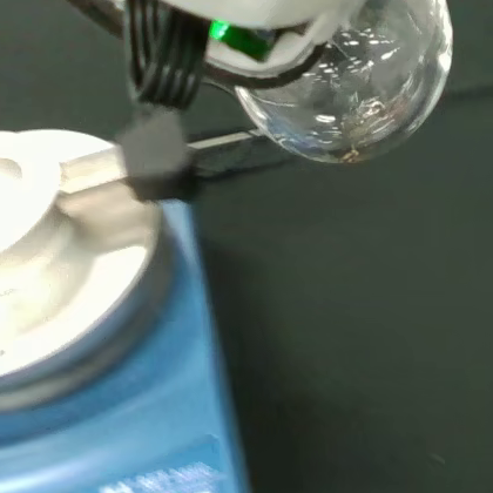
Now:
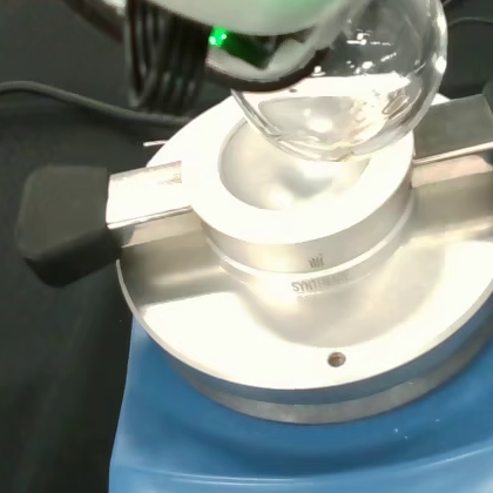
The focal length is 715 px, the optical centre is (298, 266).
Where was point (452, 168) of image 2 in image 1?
[94, 196]
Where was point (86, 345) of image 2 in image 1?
out of view
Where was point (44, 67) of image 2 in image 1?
out of view
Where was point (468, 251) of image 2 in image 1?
[117, 260]
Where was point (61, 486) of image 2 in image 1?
out of view
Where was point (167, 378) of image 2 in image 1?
out of view
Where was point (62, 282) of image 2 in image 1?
out of view
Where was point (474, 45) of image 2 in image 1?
[207, 97]
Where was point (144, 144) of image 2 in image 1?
out of view
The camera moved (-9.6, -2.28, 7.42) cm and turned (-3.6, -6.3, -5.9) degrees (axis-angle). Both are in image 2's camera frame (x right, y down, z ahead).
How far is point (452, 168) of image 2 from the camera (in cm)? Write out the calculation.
In image 1: (94, 196)
Lens distortion: small
Without the rotation = (94, 196) rotated by (3.6, 6.3, 5.9) degrees = (186, 136)
Disparity in x = 186 − 452 = -266 px
Pixels from centre = 186 − 298 = -112 px
Depth = (focal length × move right − pixels from centre × move ahead) / disparity = (715 × (-9.6) − (-112) × 7.42) / (-266) = (-6864 − (-831.04)) / (-266) = -6032.96 / (-266) = 22.7 cm
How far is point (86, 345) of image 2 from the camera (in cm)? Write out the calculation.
In image 1: out of view, so can't triangulate
Depth by eye ≈ 34.0 cm
